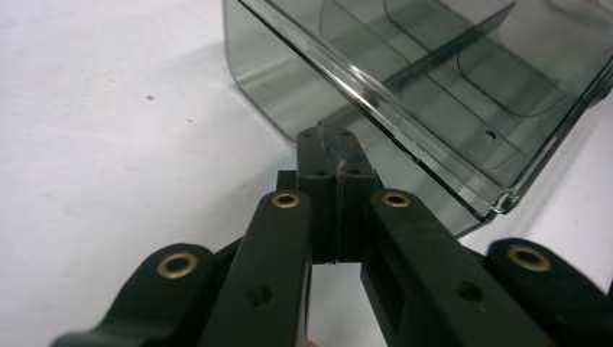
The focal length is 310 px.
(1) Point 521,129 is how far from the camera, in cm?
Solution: 18.0 centimetres from the camera.
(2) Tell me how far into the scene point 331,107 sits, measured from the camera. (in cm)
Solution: Depth: 10.6 centimetres.
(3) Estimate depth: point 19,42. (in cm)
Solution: 14.1 centimetres from the camera.
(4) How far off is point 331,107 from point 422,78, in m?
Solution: Estimated: 0.105 metres.
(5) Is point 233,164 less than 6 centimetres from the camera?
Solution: nope
